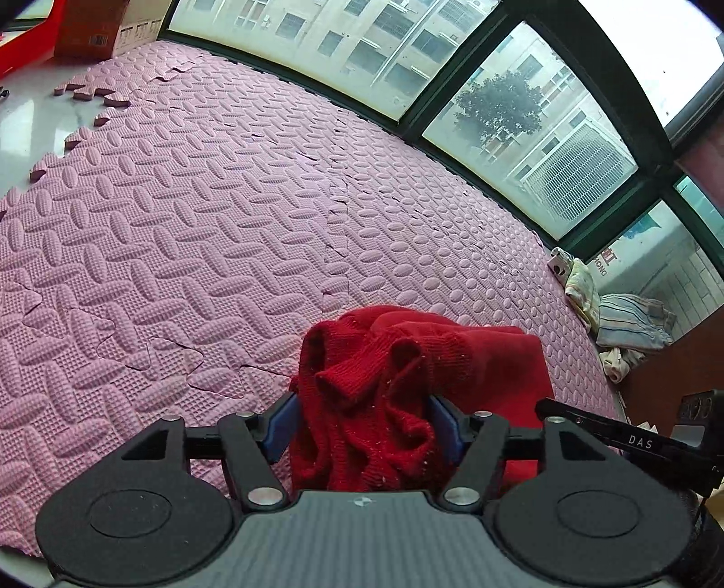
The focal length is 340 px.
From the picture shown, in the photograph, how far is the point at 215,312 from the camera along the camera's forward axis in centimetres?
19.7

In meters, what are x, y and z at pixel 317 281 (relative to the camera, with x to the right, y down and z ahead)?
(-0.036, -0.029, 0.262)

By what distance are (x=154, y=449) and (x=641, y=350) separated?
0.82m

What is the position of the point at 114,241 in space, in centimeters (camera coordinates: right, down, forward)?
(-16.9, -5.2, 17.7)

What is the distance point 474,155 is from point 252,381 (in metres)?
0.75

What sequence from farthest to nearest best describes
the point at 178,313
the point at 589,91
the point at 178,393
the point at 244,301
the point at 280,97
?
the point at 589,91, the point at 280,97, the point at 244,301, the point at 178,313, the point at 178,393

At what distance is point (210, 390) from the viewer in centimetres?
16.7

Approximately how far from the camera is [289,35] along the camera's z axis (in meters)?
0.47

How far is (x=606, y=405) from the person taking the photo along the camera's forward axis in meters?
0.48

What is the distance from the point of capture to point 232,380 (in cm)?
17.9

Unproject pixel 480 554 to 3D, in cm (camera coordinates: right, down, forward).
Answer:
(2.0, 4.0, 4.4)

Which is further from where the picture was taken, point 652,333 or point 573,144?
point 573,144

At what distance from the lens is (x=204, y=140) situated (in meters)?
0.29

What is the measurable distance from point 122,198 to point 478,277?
414mm

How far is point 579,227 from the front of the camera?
84.0cm

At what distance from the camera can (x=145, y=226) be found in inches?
7.79

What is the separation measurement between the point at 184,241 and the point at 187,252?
11 mm

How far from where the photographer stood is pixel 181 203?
0.23 m

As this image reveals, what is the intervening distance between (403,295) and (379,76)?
1.751ft

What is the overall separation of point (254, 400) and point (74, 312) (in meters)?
0.12

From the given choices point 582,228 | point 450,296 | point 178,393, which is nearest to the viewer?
point 178,393

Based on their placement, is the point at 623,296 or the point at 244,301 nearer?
the point at 244,301

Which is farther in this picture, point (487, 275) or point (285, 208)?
point (487, 275)
